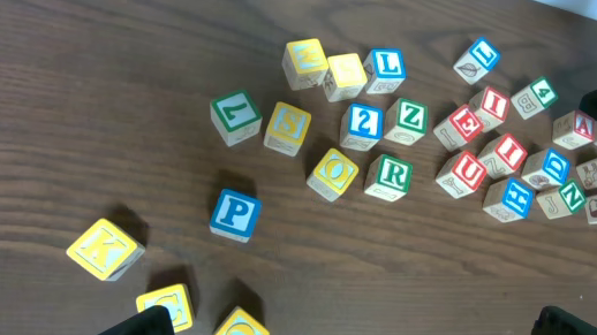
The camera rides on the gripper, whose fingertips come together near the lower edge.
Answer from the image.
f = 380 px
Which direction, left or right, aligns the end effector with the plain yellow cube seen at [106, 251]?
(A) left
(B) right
A

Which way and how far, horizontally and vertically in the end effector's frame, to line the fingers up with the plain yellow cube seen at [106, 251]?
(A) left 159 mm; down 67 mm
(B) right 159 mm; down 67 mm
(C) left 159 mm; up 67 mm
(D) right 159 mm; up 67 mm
A

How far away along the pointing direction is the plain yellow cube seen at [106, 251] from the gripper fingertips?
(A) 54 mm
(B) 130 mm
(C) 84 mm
B

